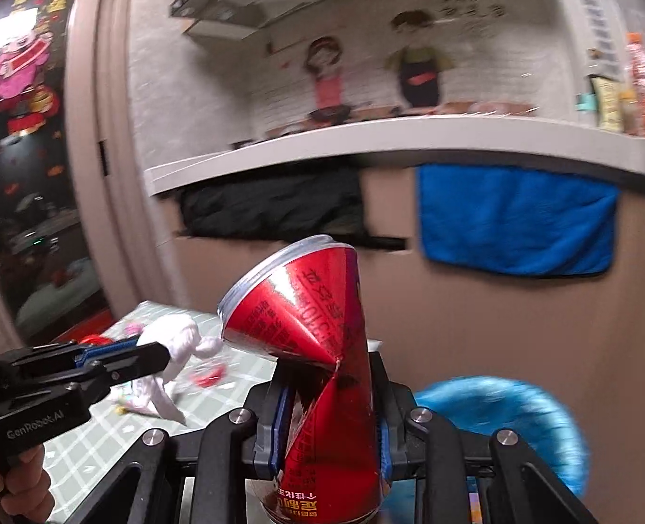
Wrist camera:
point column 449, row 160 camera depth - 42.1cm.
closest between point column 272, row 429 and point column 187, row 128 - Point column 272, row 429.
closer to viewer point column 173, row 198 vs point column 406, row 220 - Point column 406, row 220.
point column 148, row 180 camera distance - 94.0cm.
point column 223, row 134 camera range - 120.9cm.
